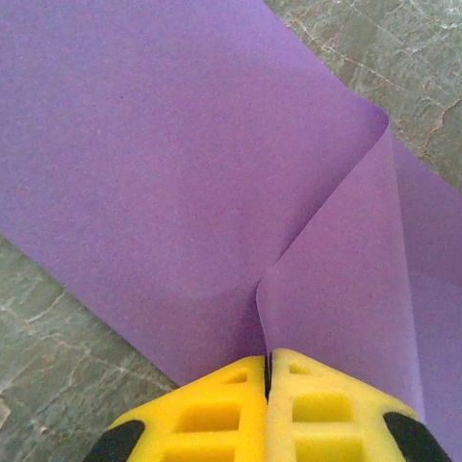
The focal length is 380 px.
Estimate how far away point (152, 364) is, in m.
0.09
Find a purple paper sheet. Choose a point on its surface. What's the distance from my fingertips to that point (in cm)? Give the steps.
Where the fingertips would meet: at (275, 372), depth ≈ 9.4 cm
Purple paper sheet: at (165, 148), depth ≈ 9.6 cm
Ahead = object depth - fingertip depth = 9.6 - 9.4 = 0.2 cm
Right of the fingertips ≈ -2.8 cm
Down from the fingertips ≈ -5.6 cm
Straight-line distance = √(ahead² + right² + down²) = √(0.2² + (-2.8)² + (-5.6)²) = 6.3 cm
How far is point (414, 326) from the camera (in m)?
0.11
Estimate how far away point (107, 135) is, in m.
0.09
